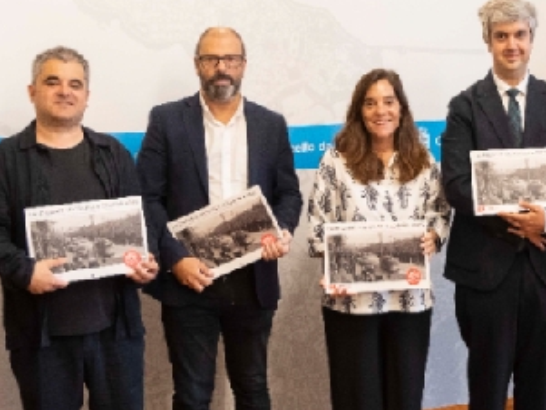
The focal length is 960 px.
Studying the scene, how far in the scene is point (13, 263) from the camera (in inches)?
108

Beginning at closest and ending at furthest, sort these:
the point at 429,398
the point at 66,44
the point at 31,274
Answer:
the point at 31,274
the point at 66,44
the point at 429,398

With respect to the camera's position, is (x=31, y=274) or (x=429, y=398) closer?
(x=31, y=274)

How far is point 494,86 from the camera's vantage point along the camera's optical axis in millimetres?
3104

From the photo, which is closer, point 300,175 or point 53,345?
point 53,345

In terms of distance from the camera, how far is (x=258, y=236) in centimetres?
303

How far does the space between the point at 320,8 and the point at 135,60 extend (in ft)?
2.61

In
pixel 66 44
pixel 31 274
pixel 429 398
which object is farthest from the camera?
pixel 429 398

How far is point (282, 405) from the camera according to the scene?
13.6 feet

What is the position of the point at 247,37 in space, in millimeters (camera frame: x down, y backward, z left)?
(-674, -3852, 101)

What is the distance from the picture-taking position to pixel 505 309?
306 cm

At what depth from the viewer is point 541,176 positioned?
9.79ft

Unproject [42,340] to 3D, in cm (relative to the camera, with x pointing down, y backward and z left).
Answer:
(39, -283, 67)

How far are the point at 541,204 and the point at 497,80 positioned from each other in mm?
433

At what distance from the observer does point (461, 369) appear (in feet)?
14.4

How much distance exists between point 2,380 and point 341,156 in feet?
5.46

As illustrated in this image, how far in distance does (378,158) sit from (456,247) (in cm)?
40

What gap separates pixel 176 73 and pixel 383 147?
1.08 meters

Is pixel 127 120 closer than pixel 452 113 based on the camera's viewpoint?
No

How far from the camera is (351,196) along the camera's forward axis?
304 cm

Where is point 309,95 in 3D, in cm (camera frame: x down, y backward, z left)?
(-45, -397, -15)

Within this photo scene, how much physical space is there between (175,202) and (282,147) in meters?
0.40

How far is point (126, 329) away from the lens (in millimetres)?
2942
